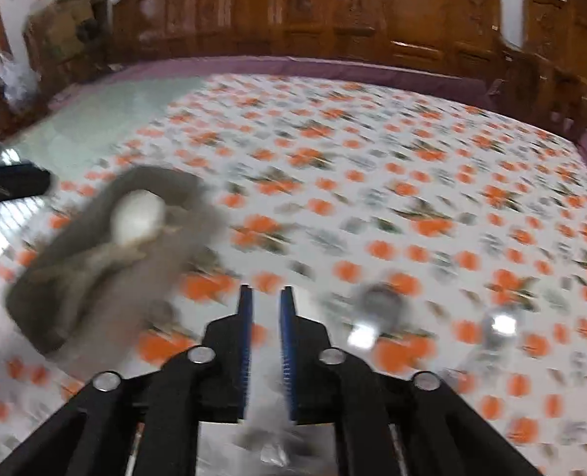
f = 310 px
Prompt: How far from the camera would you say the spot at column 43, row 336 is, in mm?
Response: ~204 mm

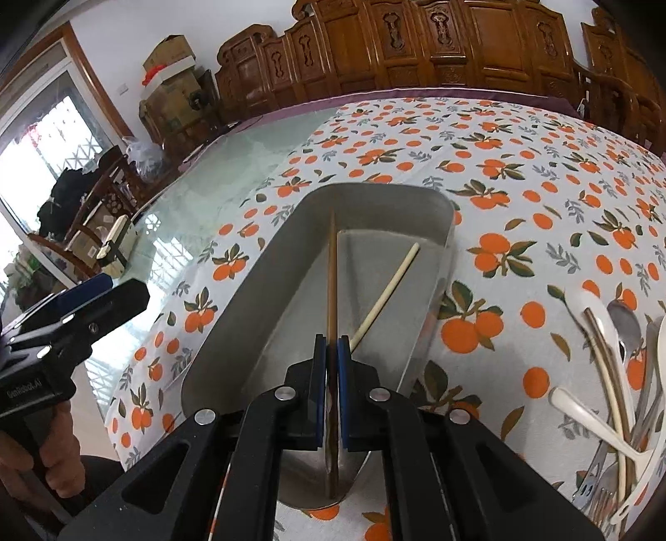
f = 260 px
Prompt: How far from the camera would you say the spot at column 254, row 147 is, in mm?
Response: ~542 mm

